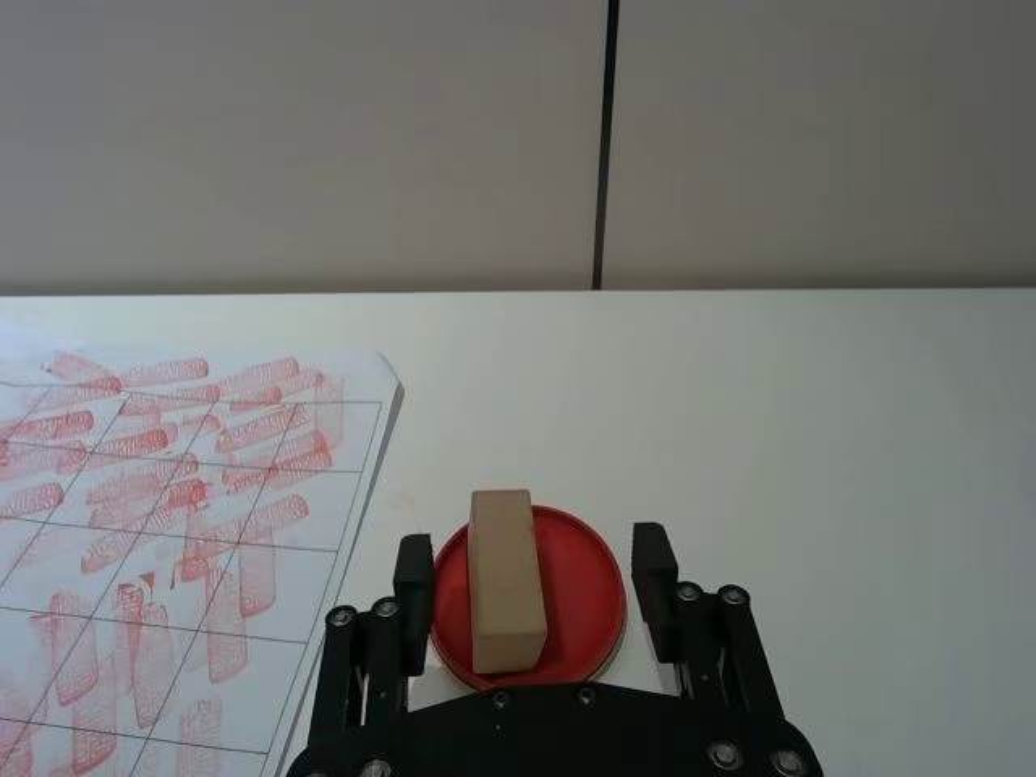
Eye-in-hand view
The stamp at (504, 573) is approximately 21 millimeters in width.
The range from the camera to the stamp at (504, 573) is 184 millimeters.
